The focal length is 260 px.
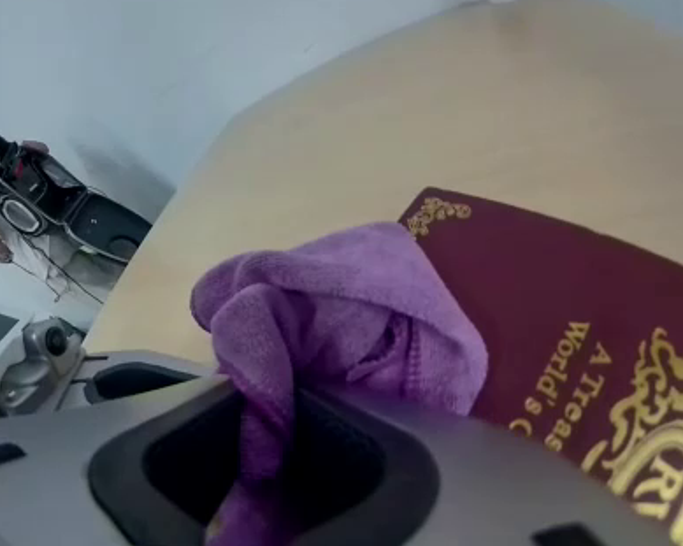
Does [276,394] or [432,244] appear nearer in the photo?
[276,394]

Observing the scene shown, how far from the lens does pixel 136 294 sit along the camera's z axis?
0.351 m

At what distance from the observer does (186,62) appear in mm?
597

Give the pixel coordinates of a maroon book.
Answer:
[615, 332]

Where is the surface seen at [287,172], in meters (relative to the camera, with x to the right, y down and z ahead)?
(-0.072, -0.139, 0.346)

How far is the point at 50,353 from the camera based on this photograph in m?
0.092

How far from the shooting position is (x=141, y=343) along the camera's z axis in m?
0.271

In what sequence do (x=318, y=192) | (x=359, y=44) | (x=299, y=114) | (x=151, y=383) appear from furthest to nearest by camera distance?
(x=359, y=44) > (x=299, y=114) > (x=318, y=192) > (x=151, y=383)

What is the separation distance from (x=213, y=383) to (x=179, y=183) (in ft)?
4.157

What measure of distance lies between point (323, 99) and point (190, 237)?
36.2 centimetres

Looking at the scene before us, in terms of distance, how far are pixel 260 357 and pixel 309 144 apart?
1.143 ft

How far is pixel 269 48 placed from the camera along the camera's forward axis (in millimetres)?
589

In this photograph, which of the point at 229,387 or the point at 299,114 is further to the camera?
the point at 299,114

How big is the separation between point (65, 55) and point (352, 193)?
133.1 cm

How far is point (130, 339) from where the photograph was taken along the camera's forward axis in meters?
0.285

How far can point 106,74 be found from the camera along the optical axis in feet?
1.898

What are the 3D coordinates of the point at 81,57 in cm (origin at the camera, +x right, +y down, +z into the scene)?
(-94.3, -84.3, 49.3)

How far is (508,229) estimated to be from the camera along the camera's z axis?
0.390ft
